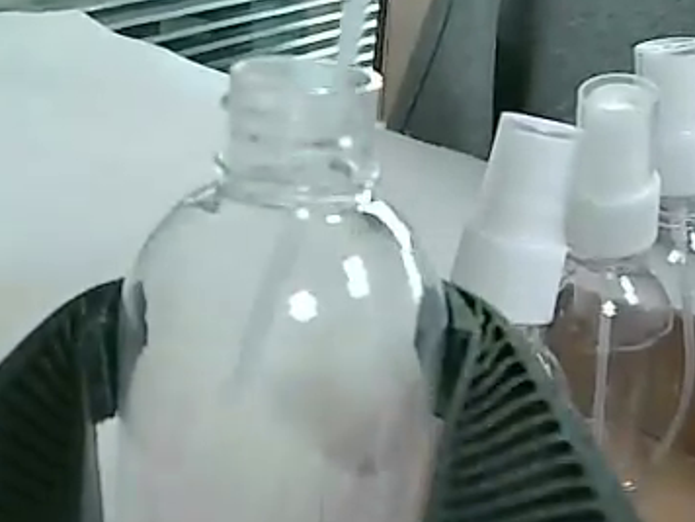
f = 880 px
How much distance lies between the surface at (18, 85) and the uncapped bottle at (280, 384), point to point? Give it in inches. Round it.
Approximately 21 inches.

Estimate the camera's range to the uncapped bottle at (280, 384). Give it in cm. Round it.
Approximately 12 centimeters.

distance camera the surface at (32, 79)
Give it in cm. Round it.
Approximately 60 centimeters.

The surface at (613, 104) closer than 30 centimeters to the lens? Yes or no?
Yes.

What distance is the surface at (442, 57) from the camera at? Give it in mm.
Approximately 589 millimeters.

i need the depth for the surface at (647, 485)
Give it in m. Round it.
Approximately 0.31 meters.

